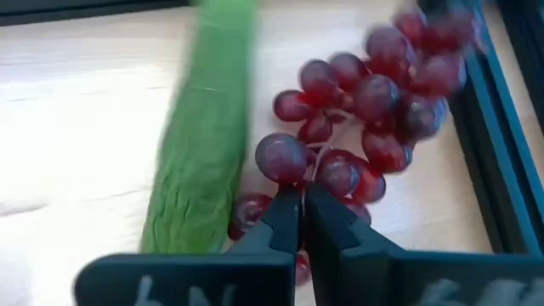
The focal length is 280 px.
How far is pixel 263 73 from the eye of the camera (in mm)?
153

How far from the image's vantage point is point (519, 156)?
135mm

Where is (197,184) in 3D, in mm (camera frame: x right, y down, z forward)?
(-32, 13, 119)

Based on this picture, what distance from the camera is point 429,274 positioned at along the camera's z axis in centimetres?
3.3

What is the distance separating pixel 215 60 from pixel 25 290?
0.452ft

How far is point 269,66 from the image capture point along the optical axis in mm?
154

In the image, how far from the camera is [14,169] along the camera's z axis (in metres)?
0.134

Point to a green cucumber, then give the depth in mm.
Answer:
(204, 127), 123 mm

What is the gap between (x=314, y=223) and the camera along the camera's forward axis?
0.255 ft

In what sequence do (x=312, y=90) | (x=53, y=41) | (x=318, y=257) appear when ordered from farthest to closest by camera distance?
(x=53, y=41) > (x=312, y=90) > (x=318, y=257)

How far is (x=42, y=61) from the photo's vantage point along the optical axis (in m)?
0.144

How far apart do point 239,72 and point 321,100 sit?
0.042 m

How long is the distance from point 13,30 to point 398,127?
20.3 centimetres

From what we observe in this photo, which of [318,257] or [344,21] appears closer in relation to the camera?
[318,257]

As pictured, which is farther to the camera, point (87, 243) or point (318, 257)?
point (87, 243)

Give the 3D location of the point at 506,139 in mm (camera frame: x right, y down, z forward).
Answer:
(120, -7, 138)

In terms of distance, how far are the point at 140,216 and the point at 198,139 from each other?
1.99 inches

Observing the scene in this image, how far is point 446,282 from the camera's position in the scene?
0.034 m
